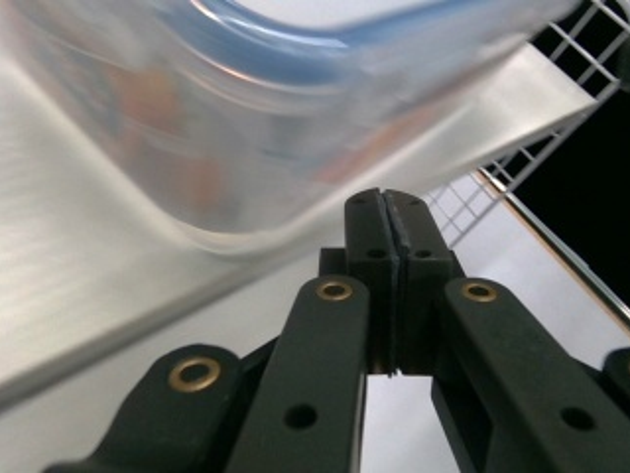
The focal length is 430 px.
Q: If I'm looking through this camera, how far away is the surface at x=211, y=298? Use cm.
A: Maybe 12.0cm.
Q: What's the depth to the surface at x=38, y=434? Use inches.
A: Roughly 9.5in from the viewpoint.
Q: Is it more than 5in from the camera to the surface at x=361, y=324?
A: no
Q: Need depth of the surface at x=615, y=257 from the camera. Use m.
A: The camera is 0.610m from the surface at x=615, y=257.
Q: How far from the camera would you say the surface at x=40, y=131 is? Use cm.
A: 12.8cm from the camera.
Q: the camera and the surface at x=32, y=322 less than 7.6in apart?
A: yes
